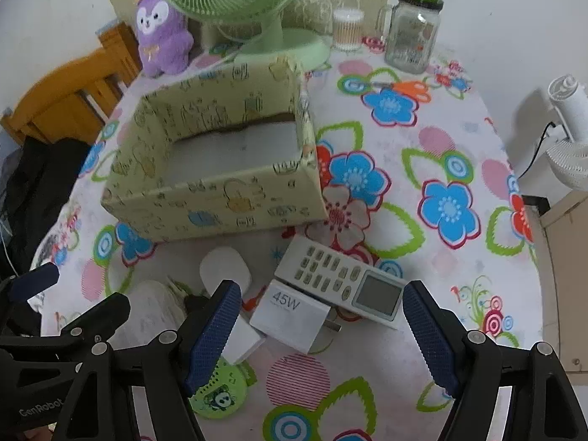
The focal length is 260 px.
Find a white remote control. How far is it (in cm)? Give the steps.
Pixel: (344, 286)
Opposite edges: (332, 306), (353, 258)
Apparent size = √((353 - 332)² + (306 - 258)²) = 52 px
Actual size ≈ 4.6 cm
Distance = focal length · actual size / apparent size = 260 · 4.6 / 52 = 23.0 cm
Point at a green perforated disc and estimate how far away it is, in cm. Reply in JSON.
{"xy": [218, 389], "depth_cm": 18.8}
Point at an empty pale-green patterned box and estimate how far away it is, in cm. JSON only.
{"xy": [214, 205], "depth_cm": 19.3}
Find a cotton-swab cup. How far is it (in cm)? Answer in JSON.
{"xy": [347, 29], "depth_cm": 36.9}
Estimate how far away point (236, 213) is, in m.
0.212
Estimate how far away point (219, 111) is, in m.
0.276
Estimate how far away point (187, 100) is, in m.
0.251
